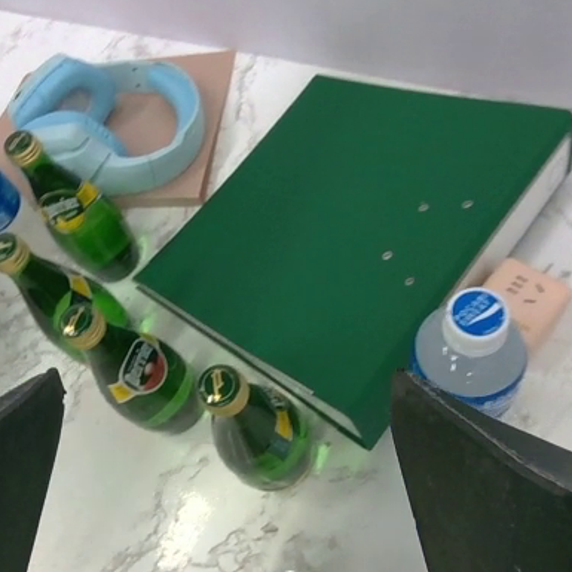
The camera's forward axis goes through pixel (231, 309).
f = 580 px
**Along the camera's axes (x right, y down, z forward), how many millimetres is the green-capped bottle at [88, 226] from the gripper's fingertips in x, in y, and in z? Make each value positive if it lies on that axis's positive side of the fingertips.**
(-129, -95, 380)

